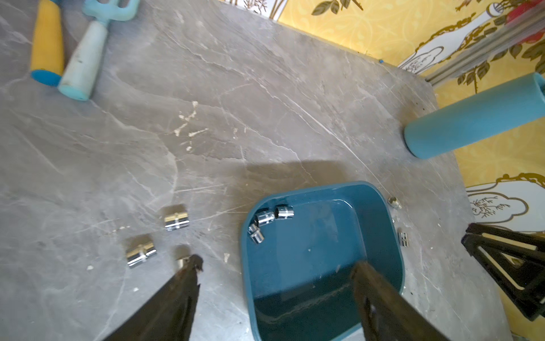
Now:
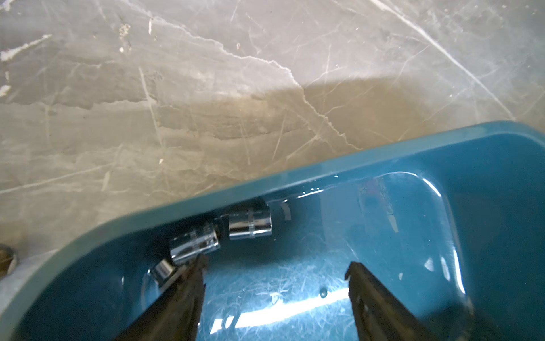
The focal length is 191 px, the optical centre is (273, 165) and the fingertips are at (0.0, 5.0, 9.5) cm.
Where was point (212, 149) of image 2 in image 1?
[266, 182]
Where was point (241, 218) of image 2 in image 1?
[282, 209]
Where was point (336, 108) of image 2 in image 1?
[313, 171]
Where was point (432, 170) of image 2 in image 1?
[349, 199]
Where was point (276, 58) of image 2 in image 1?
[291, 148]
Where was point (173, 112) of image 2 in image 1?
[252, 165]
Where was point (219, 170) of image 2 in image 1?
[269, 191]
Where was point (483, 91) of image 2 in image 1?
[368, 170]
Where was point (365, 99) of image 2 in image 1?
[324, 168]
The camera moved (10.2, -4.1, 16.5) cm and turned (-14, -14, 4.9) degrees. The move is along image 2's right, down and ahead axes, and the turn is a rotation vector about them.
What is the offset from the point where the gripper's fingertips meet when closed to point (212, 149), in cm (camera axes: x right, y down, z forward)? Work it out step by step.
Match in image 1: (266, 182)
Lens distortion: small
Without the rotation = (266, 182) rotated by (14, 14, -4.9) degrees = (313, 133)
Disparity in x = 313 - 212 = 101 px
Pixels from centre = 313 - 273 = 40 px
Depth = (focal length × move right - pixels from centre × move ahead) / disparity = (191 × 10.2 - 40 × 16.5) / 101 = (1948.2 - 660) / 101 = 1288.2 / 101 = 12.8 cm
Right of the camera = (x - centre x) × depth / focal length = (212 - 273) × 12.8 / 191 = -4.1 cm
Down from the camera = (y - centre y) × depth / focal length = (149 - 165) × 12.8 / 191 = -1.1 cm
Offset = (right, down, depth) - fingertips = (-4.1, -1.1, 12.8) - (0.0, 5.0, 9.5) = (-4.1, -6.1, 3.3) cm
Between the fingers? no
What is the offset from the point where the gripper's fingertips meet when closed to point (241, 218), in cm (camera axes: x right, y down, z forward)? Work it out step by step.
Match in image 1: (282, 209)
Lens distortion: small
Without the rotation = (282, 209) rotated by (14, 14, -4.9) degrees = (331, 159)
Disparity in x = 331 - 241 = 90 px
Pixels from centre = 331 - 273 = 58 px
Depth = (focal length × move right - pixels from centre × move ahead) / disparity = (191 × 10.2 - 58 × 16.5) / 90 = (1948.2 - 957) / 90 = 991.2 / 90 = 11.0 cm
Right of the camera ≈ -1.9 cm
Down from the camera ≈ 2.9 cm
Offset = (right, down, depth) - fingertips = (-1.9, 2.9, 11.0) - (0.0, 5.0, 9.5) = (-1.9, -2.1, 1.5) cm
Between the fingers? no
